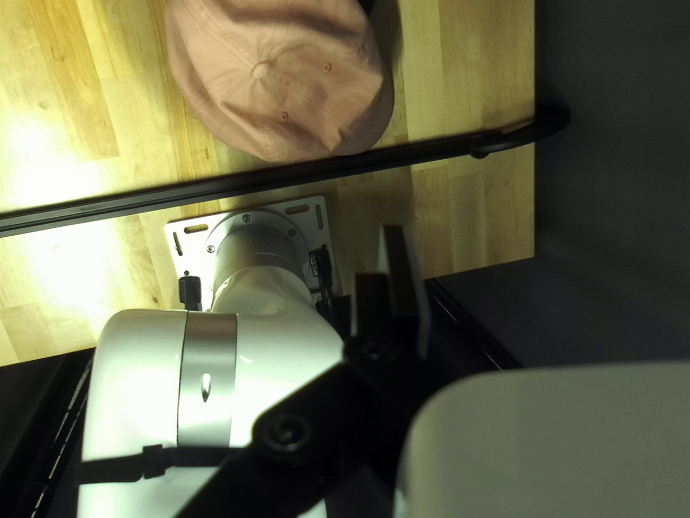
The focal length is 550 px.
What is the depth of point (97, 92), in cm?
58.0
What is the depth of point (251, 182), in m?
0.625
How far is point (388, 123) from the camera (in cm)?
63.8
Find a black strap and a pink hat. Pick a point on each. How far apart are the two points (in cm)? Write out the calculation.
Black strap: at (112, 470), depth: about 33.8 cm
Pink hat: at (272, 52), depth: about 44.1 cm
Difference in the image plane: about 31.0 cm
Depth difference = 44.1 - 33.8 = 10.3 cm
Straight-line distance = sqrt(difference in the image plane^2 + depth difference^2) = sqrt(31.0^2 + 10.3^2) = 32.7 cm
